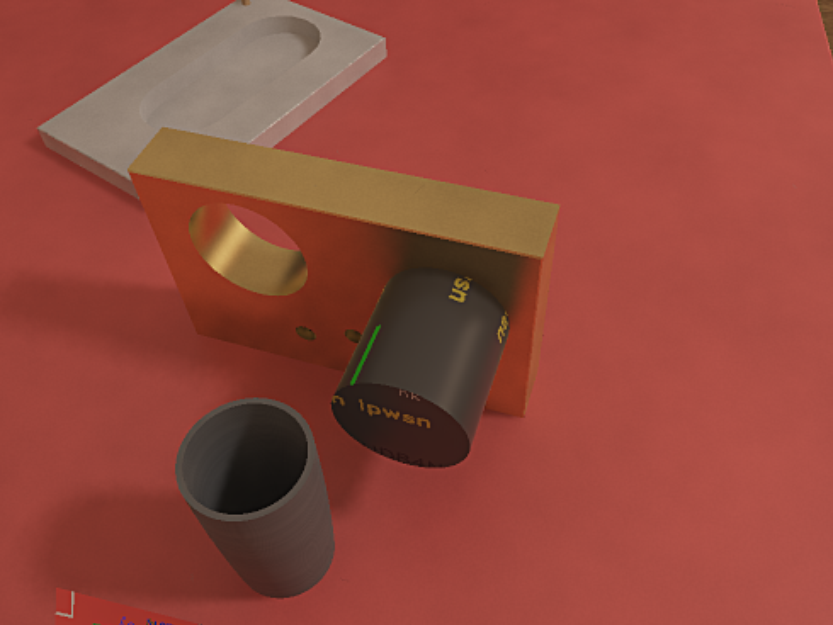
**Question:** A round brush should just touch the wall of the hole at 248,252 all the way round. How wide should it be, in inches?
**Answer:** 1.7

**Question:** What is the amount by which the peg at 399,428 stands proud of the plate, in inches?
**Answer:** 1.7

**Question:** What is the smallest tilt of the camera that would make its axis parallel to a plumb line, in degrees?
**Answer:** 39

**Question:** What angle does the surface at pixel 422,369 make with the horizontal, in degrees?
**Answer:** 14

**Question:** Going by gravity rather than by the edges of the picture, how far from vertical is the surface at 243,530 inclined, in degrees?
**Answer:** 0

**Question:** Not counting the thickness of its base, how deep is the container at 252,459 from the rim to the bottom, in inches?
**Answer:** 2.3

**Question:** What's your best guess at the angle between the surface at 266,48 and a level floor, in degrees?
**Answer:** 0

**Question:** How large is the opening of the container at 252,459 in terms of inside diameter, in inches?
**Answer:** 1.3

